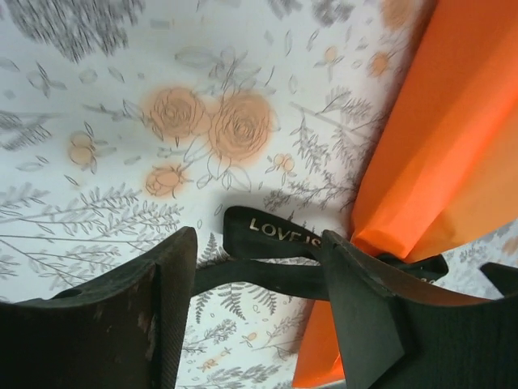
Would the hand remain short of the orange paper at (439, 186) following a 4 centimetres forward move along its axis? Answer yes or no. yes
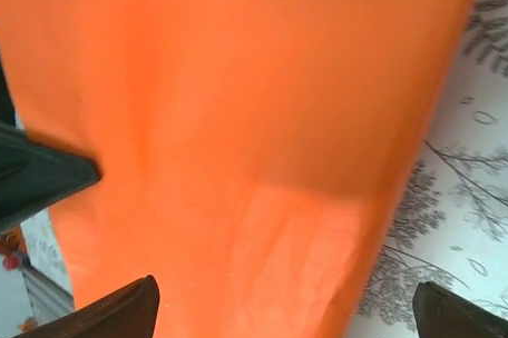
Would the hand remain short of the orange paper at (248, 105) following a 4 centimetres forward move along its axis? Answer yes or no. yes
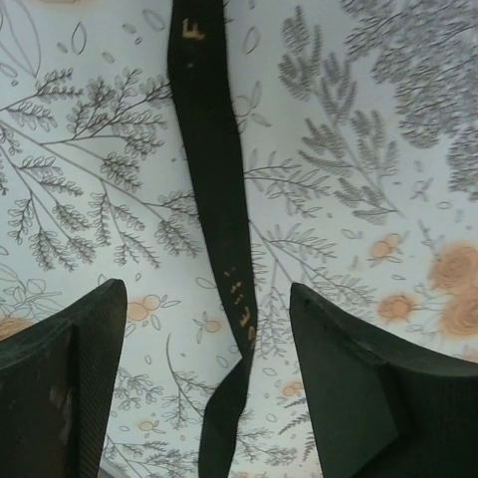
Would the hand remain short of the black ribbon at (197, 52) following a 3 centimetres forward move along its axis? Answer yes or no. yes
